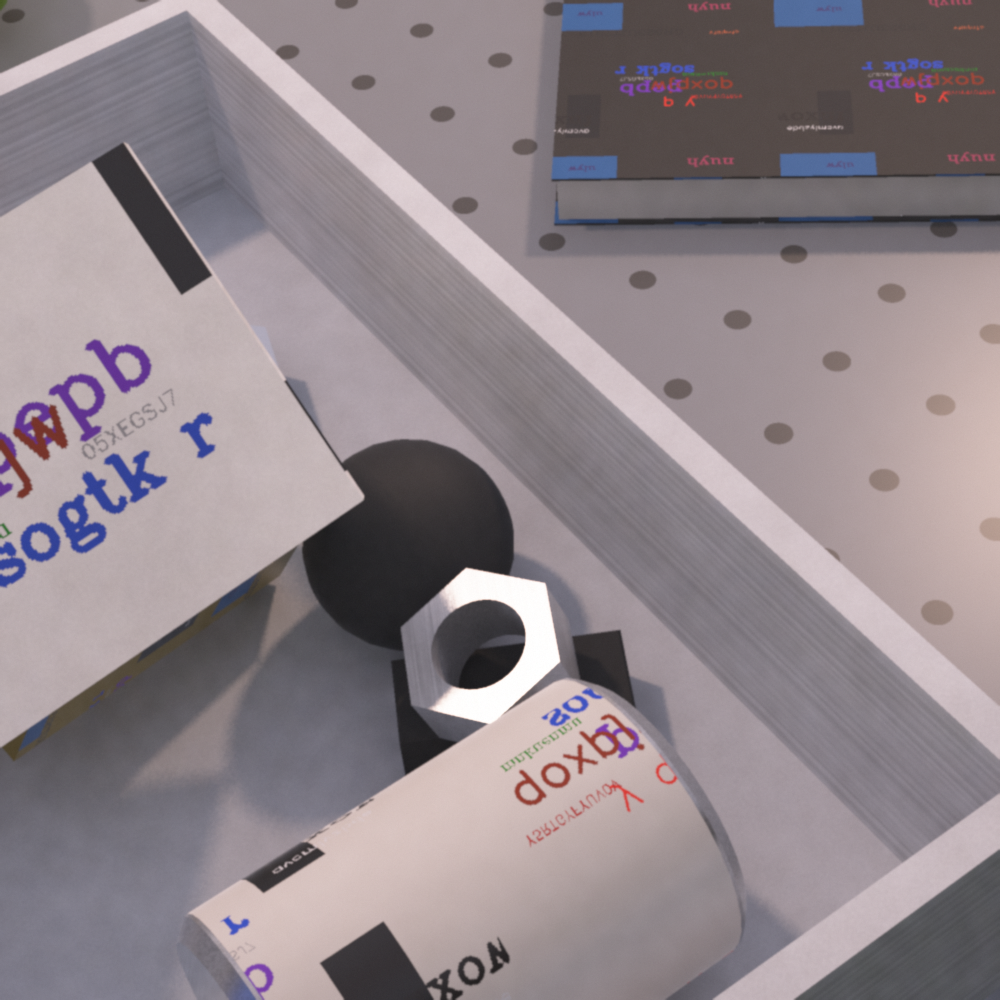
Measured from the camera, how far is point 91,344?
466 millimetres

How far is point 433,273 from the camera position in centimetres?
58.0

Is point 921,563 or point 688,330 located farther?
point 688,330

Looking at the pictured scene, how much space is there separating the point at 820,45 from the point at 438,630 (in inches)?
11.43

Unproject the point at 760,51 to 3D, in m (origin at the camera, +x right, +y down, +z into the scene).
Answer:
(0.088, -0.152, 0.699)

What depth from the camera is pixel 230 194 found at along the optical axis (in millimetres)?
695

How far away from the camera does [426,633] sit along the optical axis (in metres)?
0.514

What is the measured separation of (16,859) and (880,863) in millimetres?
219

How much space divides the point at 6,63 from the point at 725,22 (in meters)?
0.263

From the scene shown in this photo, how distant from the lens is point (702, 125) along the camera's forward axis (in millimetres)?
676

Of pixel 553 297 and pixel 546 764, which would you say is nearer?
pixel 546 764

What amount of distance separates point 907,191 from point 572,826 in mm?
300

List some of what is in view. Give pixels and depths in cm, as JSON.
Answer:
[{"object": "ball", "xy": [406, 537], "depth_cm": 52.4}]

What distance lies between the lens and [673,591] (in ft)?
1.798

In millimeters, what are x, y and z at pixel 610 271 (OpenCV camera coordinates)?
(35, -73, 662)

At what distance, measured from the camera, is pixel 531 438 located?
57.9cm

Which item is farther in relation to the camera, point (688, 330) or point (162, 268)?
point (688, 330)

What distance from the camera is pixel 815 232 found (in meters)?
0.668
